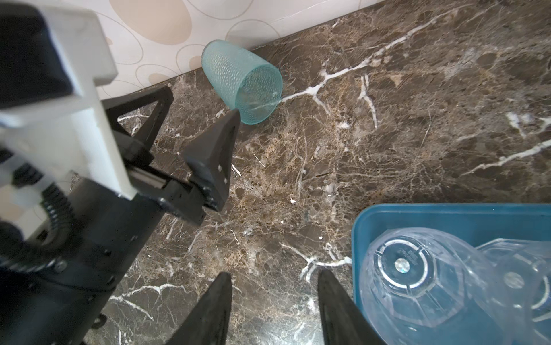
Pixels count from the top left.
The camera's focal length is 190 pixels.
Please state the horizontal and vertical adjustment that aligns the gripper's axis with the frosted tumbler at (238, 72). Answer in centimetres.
Move the gripper 4.5 centimetres left and 8.3 centimetres up.
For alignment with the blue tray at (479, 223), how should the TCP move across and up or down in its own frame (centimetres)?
To center the blue tray at (479, 223) on the tool axis, the gripper moves 20.2 centimetres right and 4.1 centimetres down.
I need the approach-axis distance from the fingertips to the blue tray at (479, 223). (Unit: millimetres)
Estimated 89 millimetres.
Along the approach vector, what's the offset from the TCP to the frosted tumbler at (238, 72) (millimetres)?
Still 193 millimetres.
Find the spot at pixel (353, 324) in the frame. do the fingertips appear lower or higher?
In the frame, the fingertips appear higher than the spot at pixel (353, 324).
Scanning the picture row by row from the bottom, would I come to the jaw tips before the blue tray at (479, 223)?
Yes.
